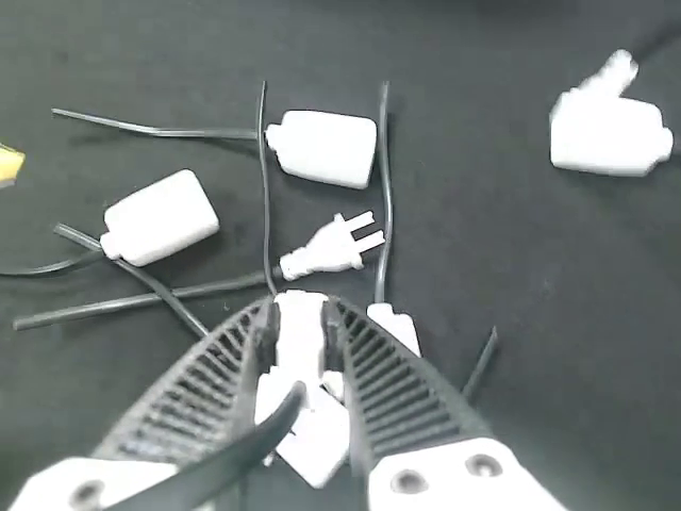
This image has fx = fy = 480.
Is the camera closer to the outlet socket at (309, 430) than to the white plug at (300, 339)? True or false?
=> false
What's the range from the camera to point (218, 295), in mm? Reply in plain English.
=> Measured from the camera, point (218, 295) is 244 millimeters away.
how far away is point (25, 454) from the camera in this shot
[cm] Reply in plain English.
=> Seen from the camera, point (25, 454) lies at a depth of 22.1 centimeters.
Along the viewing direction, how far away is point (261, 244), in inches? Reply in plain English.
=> Along the camera's viewing axis, point (261, 244) is 10.0 inches out.
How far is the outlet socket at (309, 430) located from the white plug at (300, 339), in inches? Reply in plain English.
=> The vector from the outlet socket at (309, 430) to the white plug at (300, 339) has a length of 3.7 inches.
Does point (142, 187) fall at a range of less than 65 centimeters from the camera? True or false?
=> true
